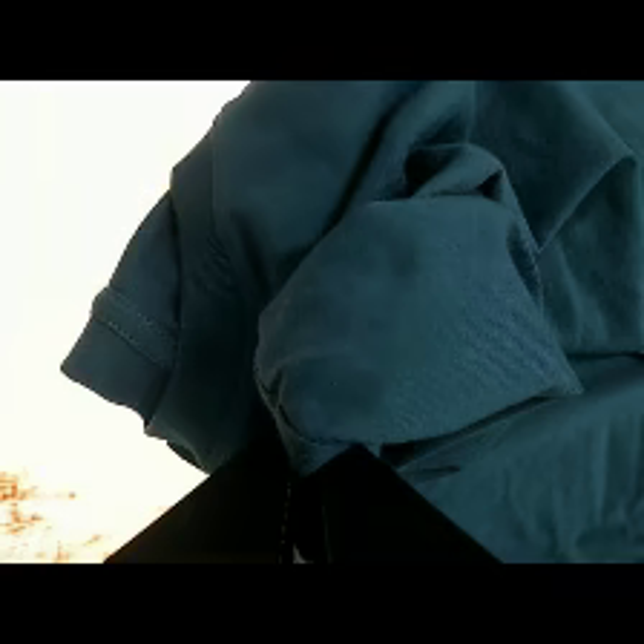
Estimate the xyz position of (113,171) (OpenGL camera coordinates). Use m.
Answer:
(-0.069, 0.060, -0.254)

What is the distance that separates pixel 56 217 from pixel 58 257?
0.01 metres

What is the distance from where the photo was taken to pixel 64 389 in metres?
0.26

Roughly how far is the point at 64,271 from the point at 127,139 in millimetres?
54

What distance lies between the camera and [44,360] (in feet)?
0.84

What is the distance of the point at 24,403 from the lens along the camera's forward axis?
25.8 cm

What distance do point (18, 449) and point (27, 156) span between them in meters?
0.11

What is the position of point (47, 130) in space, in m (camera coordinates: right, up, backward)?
(-0.092, 0.073, -0.251)

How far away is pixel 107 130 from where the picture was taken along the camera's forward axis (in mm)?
254

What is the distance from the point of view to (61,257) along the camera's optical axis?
0.829 feet

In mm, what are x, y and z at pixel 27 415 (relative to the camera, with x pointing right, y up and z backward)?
(-102, -31, -259)

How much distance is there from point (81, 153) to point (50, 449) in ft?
0.37

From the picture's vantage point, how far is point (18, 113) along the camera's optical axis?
0.799 feet

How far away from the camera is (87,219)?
0.830 ft

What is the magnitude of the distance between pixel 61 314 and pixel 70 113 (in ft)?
0.24

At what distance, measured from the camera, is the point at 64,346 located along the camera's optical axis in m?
0.26

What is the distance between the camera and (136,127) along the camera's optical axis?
0.839 feet
